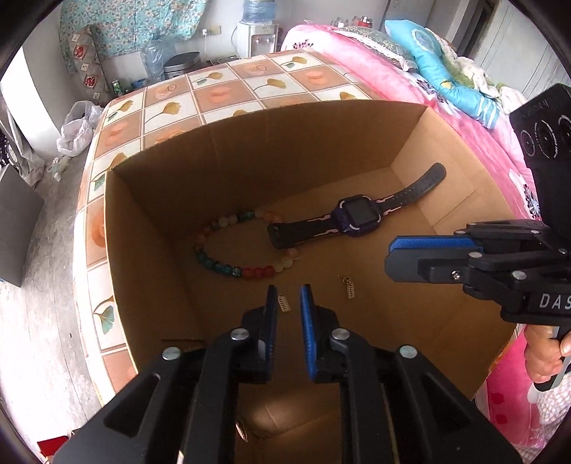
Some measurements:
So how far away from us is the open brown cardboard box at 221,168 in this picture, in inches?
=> 5.9 in
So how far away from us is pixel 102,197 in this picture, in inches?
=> 8.3 in
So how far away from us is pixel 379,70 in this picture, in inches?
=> 13.9 in
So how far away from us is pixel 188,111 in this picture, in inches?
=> 10.8 in
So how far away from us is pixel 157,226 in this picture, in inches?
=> 6.4 in
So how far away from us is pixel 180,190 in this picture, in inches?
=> 5.8 in
